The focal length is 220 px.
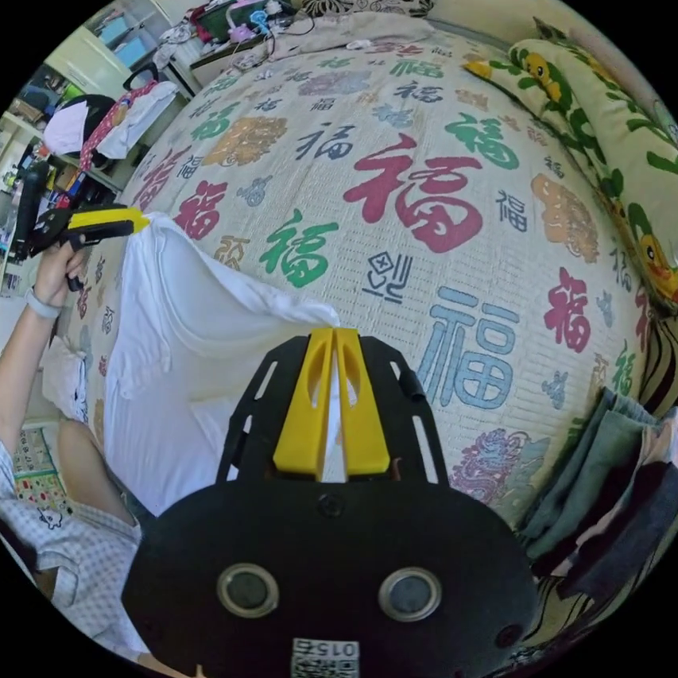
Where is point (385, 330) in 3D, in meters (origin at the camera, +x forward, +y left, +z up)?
(0.295, -0.063, 0.012)

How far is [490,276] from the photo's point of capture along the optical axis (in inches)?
10.96

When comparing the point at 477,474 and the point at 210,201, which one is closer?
the point at 477,474

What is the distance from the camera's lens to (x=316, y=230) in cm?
32.1

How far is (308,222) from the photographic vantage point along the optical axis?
0.324 m

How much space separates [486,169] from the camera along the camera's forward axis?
0.941 feet

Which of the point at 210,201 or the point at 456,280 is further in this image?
the point at 210,201

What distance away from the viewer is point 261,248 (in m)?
0.335

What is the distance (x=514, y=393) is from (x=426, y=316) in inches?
7.01

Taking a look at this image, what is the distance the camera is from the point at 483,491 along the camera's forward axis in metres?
0.257

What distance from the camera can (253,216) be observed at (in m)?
0.344

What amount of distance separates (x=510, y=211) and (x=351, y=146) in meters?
0.309

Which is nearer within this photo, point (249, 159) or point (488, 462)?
point (488, 462)

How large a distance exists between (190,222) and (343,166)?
333 millimetres

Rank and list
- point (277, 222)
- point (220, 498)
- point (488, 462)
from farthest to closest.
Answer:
point (277, 222) > point (488, 462) > point (220, 498)

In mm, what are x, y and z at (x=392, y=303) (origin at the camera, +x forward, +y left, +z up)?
(297, -73, 49)

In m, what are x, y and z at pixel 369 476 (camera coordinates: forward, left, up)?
(0.059, -0.009, -0.041)

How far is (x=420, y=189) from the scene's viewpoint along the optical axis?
0.990 ft

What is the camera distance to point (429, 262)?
0.960 feet

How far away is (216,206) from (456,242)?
44.6 centimetres

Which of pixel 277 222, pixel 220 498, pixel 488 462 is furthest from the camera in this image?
pixel 277 222

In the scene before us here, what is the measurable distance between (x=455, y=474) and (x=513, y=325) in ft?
0.757

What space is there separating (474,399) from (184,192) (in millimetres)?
716
